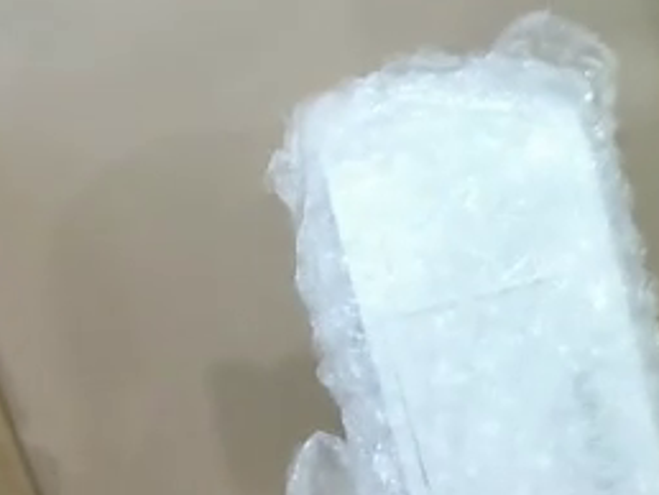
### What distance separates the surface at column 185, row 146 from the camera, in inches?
From where the picture was taken, the surface at column 185, row 146 is about 9.8 in away.

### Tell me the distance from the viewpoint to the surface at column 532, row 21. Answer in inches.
Seen from the camera, the surface at column 532, row 21 lies at a depth of 8.9 in.

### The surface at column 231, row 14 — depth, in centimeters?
Along the camera's viewing axis, the surface at column 231, row 14 is 24.3 cm out.

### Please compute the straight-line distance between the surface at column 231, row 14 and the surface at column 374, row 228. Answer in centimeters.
The vector from the surface at column 231, row 14 to the surface at column 374, row 228 has a length of 11.0 cm.

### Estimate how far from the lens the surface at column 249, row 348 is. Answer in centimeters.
The surface at column 249, row 348 lies at roughly 25.0 cm from the camera.

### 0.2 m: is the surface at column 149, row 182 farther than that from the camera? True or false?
True.

